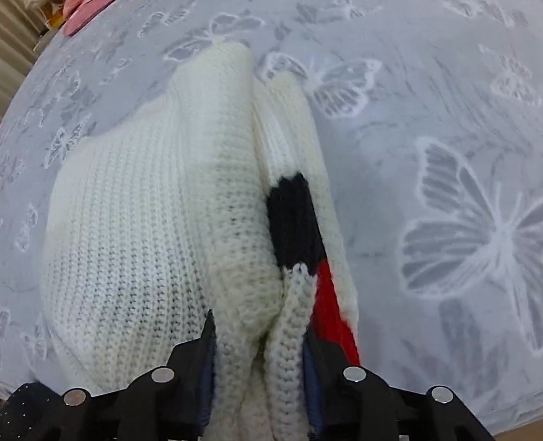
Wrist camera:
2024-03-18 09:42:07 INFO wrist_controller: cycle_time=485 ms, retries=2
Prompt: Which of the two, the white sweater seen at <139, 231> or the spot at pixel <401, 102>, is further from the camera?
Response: The spot at pixel <401, 102>.

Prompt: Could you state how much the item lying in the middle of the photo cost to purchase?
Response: The photo cannot show that.

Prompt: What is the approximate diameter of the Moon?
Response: About 3,474 kilometres.

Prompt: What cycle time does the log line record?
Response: The recorded cycle time is 485 ms.

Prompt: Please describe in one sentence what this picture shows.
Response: A folded white knitted garment with a black and red section lies on grey fabric patterned with butterflies, with dark gripper fingers at the lower edge.

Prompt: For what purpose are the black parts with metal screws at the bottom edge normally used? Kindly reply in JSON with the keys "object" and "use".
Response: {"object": "gripper fingers", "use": "grasping and holding objects"}

